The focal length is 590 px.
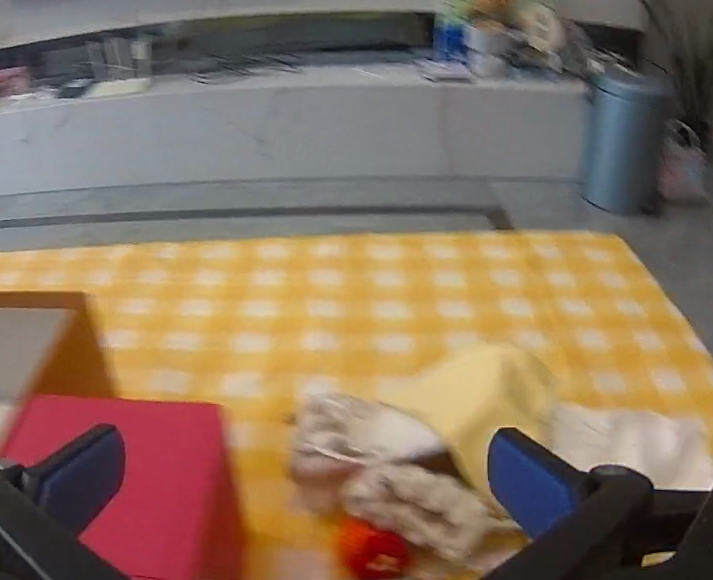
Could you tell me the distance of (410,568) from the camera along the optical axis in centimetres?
32.1

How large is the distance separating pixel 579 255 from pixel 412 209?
41.72 inches

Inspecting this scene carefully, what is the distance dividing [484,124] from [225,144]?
31.76 inches

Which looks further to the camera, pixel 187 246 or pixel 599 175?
pixel 599 175

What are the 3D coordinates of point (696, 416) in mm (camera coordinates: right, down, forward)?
(295, 107, 449)

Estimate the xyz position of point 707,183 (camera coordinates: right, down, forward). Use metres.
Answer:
(1.293, -0.384, 1.903)

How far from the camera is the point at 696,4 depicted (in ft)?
5.808

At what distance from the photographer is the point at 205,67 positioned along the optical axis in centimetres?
188.1

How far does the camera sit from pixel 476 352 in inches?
15.81

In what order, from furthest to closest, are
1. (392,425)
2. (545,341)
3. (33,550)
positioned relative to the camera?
(545,341)
(392,425)
(33,550)

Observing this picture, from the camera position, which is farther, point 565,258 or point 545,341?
point 565,258

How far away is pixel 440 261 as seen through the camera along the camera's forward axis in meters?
0.657

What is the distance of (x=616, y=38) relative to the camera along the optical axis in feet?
6.099

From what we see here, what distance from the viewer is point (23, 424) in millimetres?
287

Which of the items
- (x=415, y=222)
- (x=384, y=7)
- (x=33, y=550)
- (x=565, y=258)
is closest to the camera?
(x=33, y=550)

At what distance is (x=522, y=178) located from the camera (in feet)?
6.143

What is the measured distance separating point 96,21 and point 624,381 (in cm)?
200.0

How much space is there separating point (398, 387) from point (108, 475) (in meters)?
0.343

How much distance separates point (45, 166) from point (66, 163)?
0.085 m

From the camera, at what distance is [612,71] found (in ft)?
5.300

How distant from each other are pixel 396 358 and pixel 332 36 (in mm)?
1642

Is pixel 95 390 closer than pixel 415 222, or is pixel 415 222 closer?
pixel 95 390

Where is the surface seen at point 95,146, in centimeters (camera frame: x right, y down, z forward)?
(-84.4, -47.1, 178.1)
